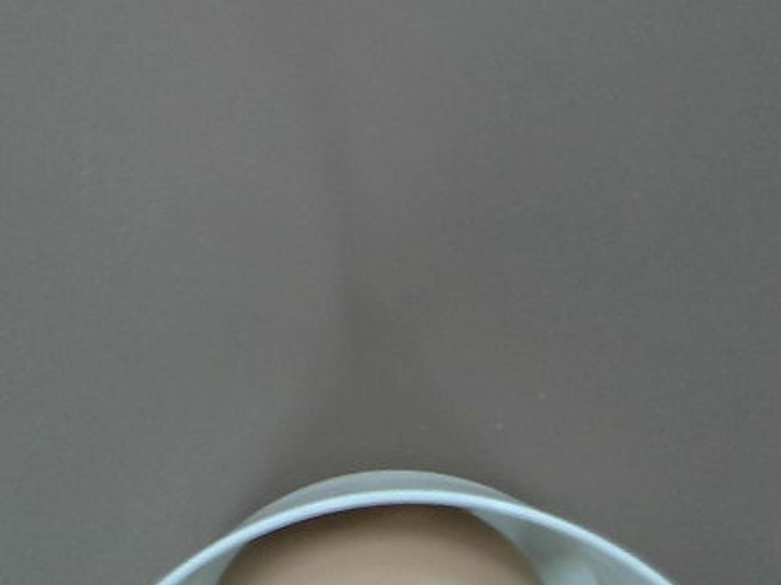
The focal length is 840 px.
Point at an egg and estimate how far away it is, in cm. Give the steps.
Position in the image: (393, 560)
Edge pixels: (232, 562), (528, 562)
Size in the image = 528 − 232 = 296 px
True size ≈ 5.1 cm
Distance = focal length × true size ÷ size in the image = 840 × 5.1 ÷ 296 = 14.5 cm
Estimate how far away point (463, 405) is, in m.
0.174
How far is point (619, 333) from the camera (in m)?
0.174
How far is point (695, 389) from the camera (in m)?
0.173
